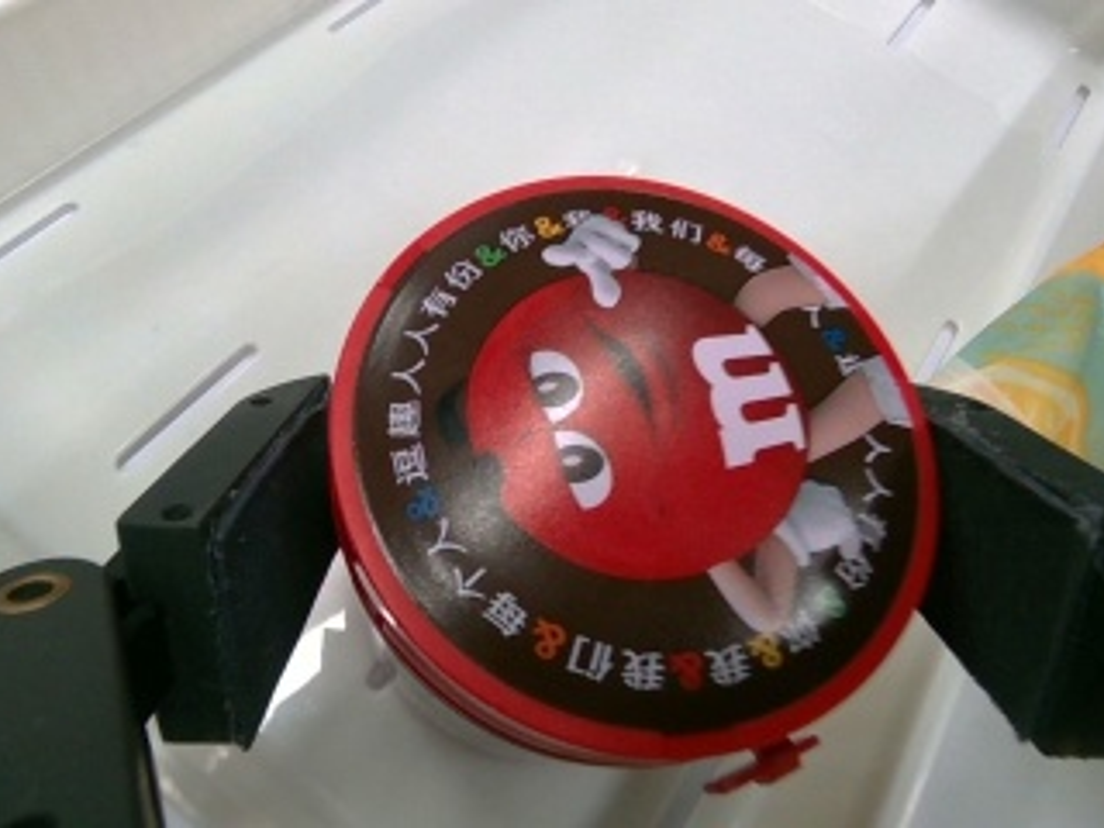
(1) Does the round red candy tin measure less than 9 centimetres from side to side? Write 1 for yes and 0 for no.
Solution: 1
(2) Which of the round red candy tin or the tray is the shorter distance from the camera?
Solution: the round red candy tin
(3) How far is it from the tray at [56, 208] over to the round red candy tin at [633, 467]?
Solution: 15.8 centimetres
